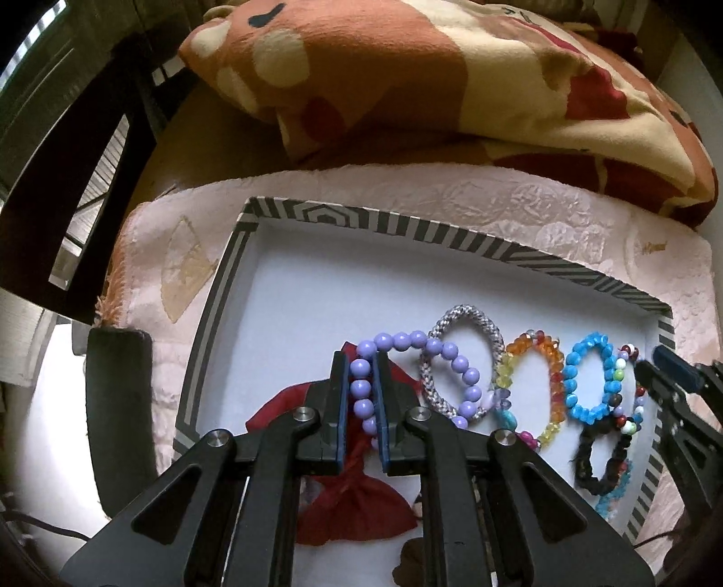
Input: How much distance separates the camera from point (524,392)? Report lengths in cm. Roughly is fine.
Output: approximately 14 centimetres
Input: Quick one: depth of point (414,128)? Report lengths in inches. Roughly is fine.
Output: approximately 6 inches
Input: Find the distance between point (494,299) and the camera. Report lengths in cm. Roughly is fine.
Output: approximately 15 centimetres
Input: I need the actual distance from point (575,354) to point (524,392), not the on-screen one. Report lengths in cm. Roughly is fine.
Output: approximately 5 centimetres
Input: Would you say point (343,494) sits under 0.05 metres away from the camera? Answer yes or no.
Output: no
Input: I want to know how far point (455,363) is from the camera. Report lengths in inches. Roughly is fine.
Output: approximately 5 inches
